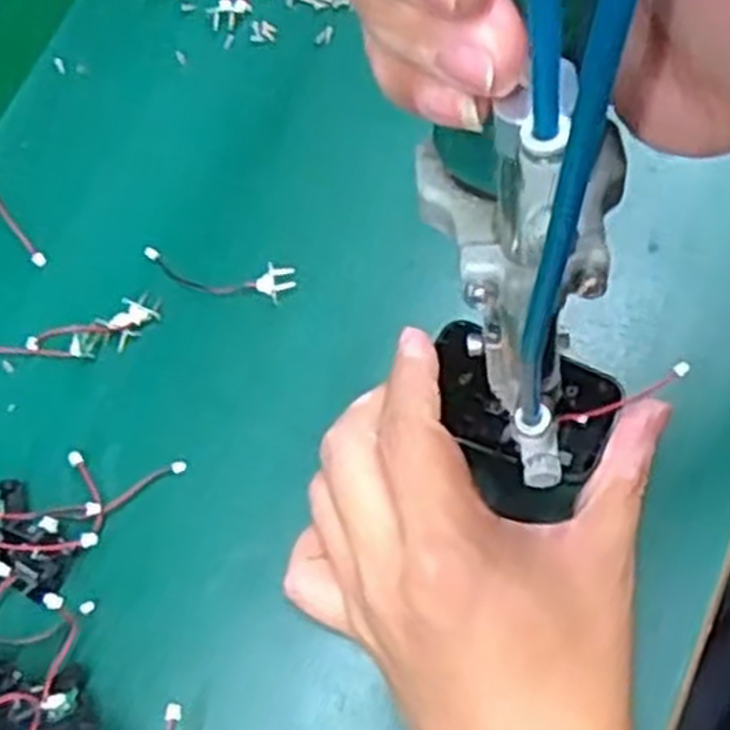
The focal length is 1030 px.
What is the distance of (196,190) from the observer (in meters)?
0.432

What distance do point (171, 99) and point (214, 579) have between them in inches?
8.12

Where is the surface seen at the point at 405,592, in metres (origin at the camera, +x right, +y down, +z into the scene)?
(0.012, 0.070, 0.313)

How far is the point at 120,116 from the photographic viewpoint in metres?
0.448

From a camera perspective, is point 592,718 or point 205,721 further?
point 205,721

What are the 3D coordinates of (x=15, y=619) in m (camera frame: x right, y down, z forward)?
(-0.126, 0.092, 0.371)

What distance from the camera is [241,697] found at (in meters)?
0.373

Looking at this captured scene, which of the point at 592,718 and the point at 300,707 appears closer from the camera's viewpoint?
the point at 592,718

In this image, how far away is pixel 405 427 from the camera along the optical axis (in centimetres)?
33.2

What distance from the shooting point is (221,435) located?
404 mm

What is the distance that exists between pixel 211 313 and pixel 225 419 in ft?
0.146

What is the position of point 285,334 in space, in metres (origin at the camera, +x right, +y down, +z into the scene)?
(-0.032, -0.012, 0.414)

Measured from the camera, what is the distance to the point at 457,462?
1.059ft

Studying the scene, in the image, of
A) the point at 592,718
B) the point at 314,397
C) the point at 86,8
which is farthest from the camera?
the point at 86,8

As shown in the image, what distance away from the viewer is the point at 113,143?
443 millimetres

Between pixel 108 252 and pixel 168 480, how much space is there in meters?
0.101

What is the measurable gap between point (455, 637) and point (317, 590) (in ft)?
0.224

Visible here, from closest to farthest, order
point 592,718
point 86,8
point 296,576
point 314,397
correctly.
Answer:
point 592,718, point 296,576, point 314,397, point 86,8

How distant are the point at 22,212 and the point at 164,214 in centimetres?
6.0

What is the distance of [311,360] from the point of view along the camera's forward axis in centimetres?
41.1

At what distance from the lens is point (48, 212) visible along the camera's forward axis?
433 millimetres

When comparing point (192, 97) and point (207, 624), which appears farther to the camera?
point (192, 97)

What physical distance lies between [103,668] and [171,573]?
0.041m
